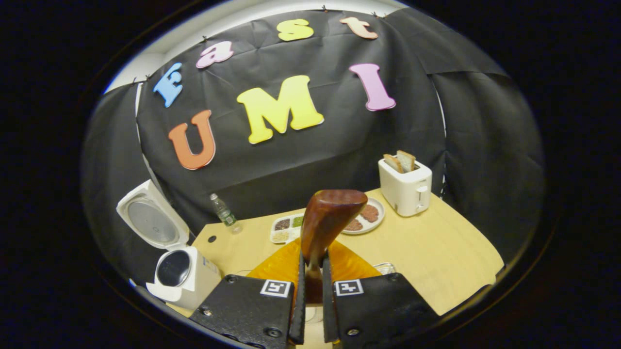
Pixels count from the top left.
In this picture, how far from the camera is point 238,110?
611 millimeters

Which is at a greater distance from the camera, point 380,205 or point 314,239?
Point 380,205

Distance of point 369,74 from the lens?
573 millimeters

How far away does point 249,200 sit from the point where this was shot?
742 millimeters

